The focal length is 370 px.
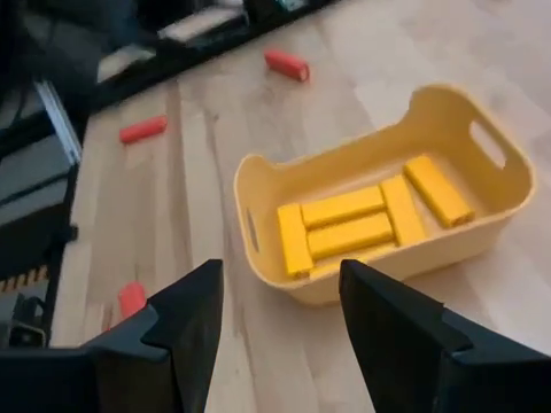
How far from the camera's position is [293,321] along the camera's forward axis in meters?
0.322

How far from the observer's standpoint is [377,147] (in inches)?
14.09

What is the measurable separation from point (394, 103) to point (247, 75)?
23.0 centimetres

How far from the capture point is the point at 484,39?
0.439 m

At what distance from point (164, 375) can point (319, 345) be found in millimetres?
272

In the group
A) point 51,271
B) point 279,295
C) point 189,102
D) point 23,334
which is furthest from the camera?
point 189,102

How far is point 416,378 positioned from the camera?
0.226 feet

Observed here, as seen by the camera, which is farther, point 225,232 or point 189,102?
point 189,102

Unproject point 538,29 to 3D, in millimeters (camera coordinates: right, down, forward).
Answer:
(286, -193, 422)

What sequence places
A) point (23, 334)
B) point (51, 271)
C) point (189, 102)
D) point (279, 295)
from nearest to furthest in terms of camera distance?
point (279, 295) < point (23, 334) < point (51, 271) < point (189, 102)

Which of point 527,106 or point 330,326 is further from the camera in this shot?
point 527,106

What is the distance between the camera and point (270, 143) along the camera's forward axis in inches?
17.90

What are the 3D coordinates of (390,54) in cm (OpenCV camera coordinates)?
(14.4, -19.2, 47.7)

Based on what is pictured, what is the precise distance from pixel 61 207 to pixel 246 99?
1.025 ft

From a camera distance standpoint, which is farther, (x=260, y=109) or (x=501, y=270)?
(x=260, y=109)

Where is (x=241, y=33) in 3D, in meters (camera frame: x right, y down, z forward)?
(-0.056, -0.278, 0.592)

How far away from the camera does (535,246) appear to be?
0.297 metres

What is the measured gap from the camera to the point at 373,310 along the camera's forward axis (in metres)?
0.085

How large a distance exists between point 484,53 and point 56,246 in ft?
1.876

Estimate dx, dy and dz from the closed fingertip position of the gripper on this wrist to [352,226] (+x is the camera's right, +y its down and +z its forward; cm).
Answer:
(6.6, -0.1, 22.7)

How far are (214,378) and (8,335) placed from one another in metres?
0.220

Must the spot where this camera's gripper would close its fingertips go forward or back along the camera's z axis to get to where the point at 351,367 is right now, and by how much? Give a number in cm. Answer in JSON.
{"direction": "forward", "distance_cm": 17.8}

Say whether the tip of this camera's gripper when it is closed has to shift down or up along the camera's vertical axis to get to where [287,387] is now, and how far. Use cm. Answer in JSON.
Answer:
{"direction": "down", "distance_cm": 12.4}

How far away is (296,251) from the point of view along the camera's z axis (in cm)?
33.8

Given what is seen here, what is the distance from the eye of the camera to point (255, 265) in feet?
0.903

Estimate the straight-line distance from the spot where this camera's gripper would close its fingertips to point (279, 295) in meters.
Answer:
0.238

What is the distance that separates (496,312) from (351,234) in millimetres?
120
